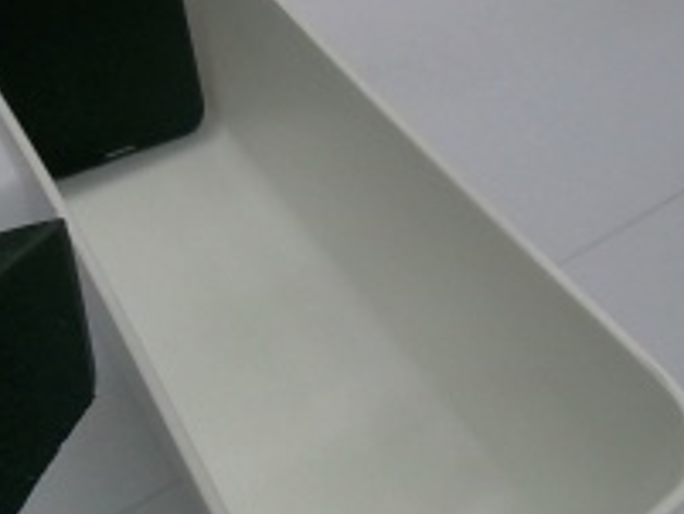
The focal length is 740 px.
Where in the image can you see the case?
[69,32]

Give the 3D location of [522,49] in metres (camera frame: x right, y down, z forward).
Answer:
(0.099, -0.112, 0.402)

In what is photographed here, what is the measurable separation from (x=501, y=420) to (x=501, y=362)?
24 mm

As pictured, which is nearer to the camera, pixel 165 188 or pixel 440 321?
pixel 440 321

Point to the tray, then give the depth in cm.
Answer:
[638,396], 16.2 cm

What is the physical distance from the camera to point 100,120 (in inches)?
12.55

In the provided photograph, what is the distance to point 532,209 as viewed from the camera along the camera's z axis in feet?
1.058

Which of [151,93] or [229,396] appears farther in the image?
[151,93]

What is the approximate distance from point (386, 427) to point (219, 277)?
90 millimetres

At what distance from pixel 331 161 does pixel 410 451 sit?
102 mm

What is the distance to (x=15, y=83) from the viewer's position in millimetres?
293

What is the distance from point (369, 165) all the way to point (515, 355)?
7.7cm

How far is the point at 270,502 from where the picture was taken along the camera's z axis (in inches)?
9.17

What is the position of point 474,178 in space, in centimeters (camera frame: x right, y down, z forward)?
(6.1, -3.5, 33.4)

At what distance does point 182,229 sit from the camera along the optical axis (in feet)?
1.009

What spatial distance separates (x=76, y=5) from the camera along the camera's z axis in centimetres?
29.0

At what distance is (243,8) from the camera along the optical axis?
276mm

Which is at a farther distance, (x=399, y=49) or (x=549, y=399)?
(x=399, y=49)

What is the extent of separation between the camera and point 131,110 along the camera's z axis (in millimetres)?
323
